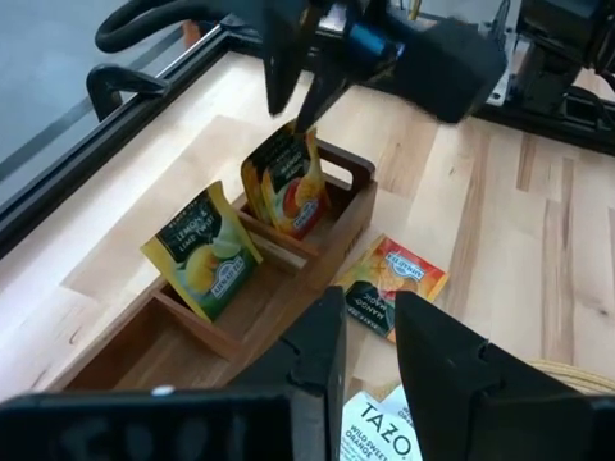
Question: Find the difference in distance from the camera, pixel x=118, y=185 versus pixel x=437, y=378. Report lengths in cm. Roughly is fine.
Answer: Pixel x=118, y=185 is 30 cm farther back.

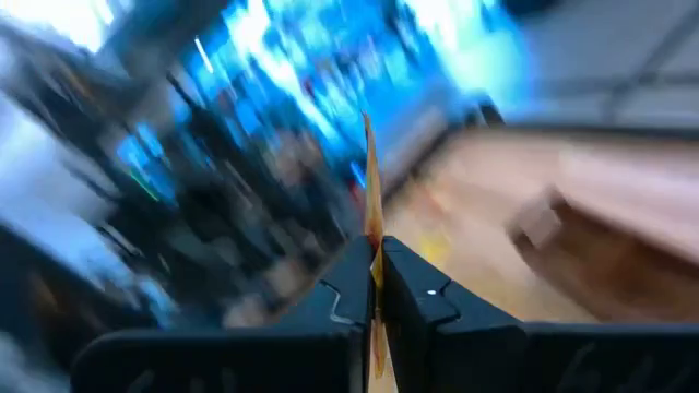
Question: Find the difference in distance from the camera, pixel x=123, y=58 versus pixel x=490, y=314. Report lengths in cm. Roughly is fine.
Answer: Pixel x=123, y=58 is 226 cm farther back.

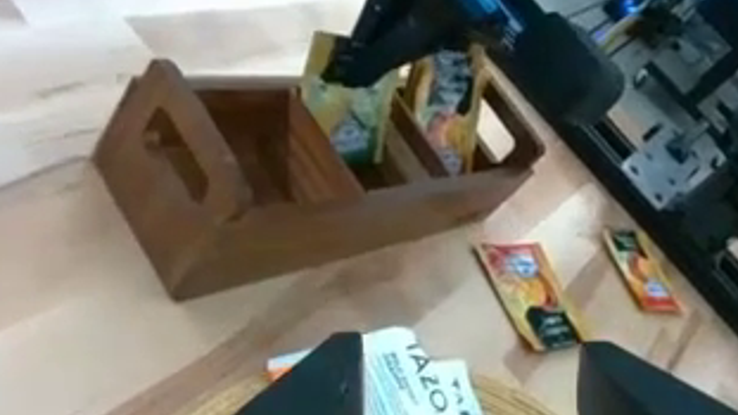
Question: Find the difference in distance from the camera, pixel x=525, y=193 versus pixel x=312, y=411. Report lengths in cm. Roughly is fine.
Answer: Pixel x=525, y=193 is 47 cm farther back.

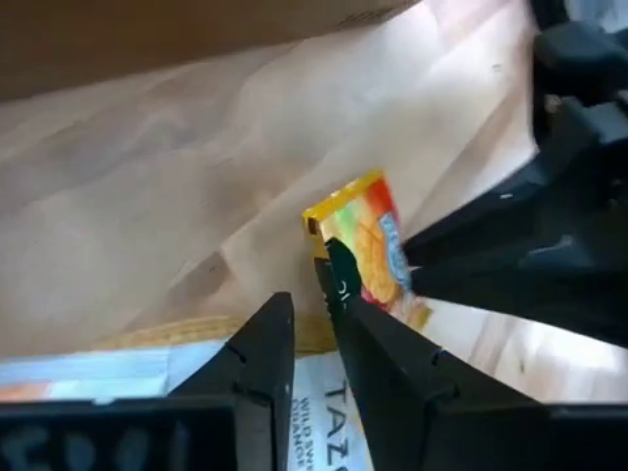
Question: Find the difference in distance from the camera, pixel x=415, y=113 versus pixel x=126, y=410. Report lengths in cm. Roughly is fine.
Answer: Pixel x=415, y=113 is 16 cm farther back.

